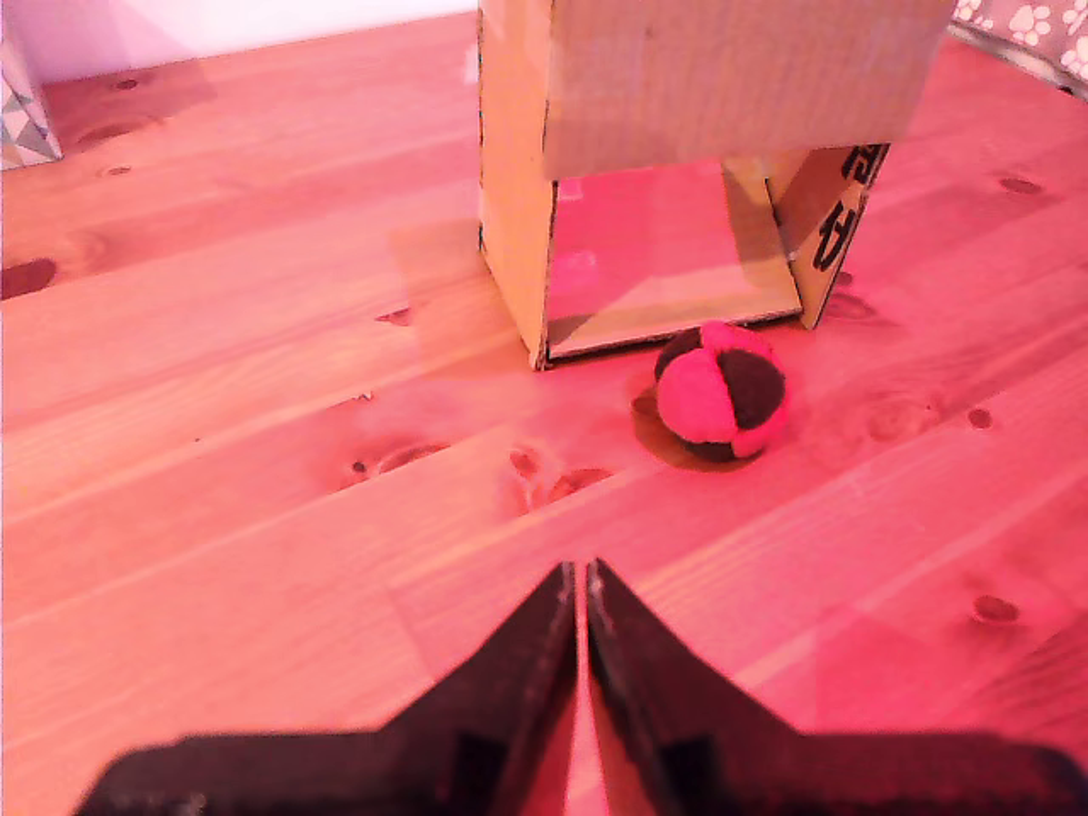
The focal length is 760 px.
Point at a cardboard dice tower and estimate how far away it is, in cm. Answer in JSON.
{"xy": [682, 152], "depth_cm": 29.5}
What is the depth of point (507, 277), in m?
0.382
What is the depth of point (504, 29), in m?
0.294
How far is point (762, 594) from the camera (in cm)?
29.1
